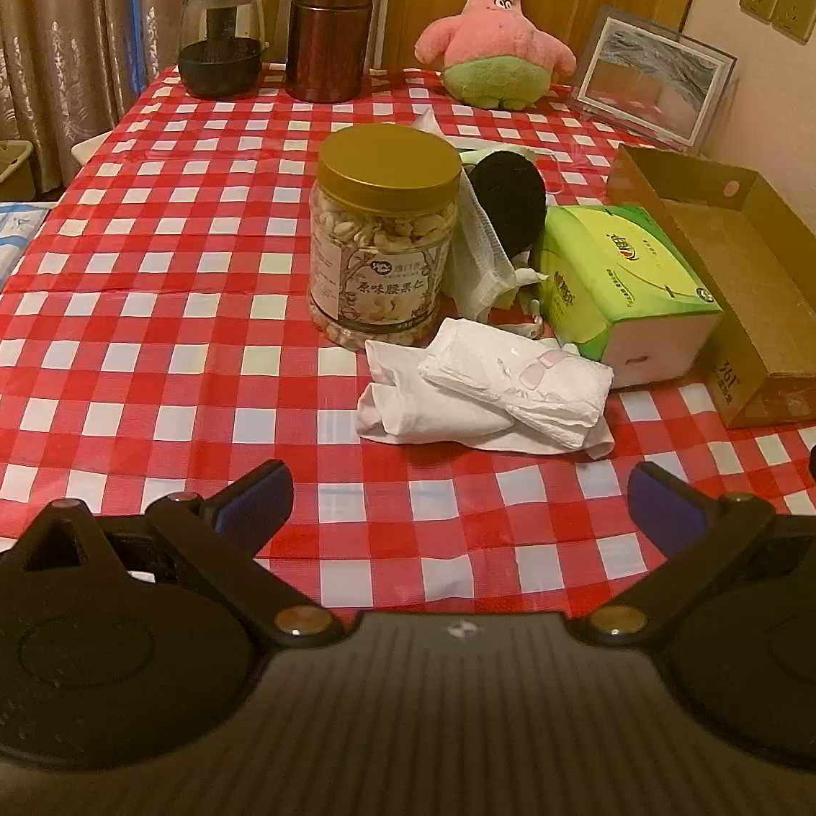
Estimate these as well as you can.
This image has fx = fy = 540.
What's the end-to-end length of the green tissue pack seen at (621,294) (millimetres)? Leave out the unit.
162
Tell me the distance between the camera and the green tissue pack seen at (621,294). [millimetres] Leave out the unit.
333
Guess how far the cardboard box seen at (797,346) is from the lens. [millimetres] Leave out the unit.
459
